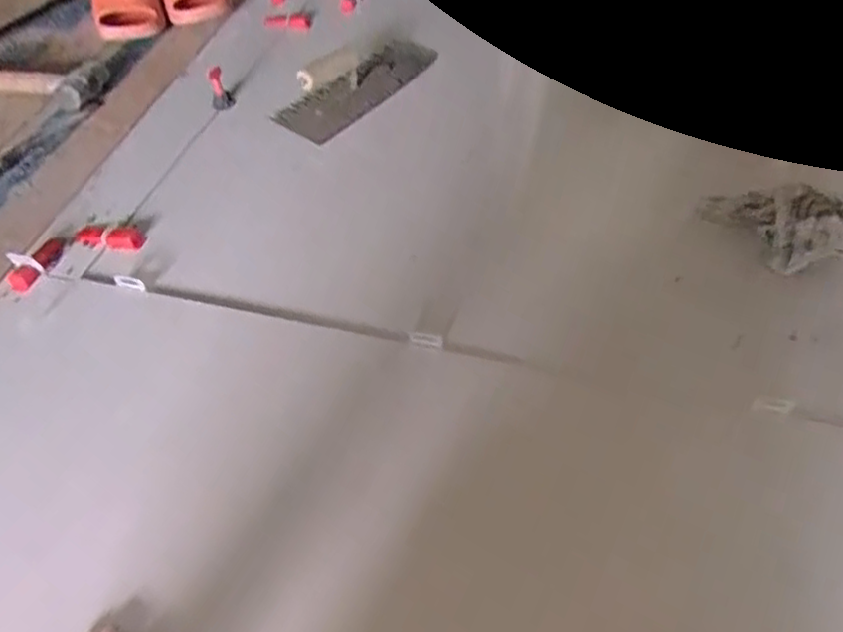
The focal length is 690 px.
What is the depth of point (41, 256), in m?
0.807
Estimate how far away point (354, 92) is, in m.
1.024
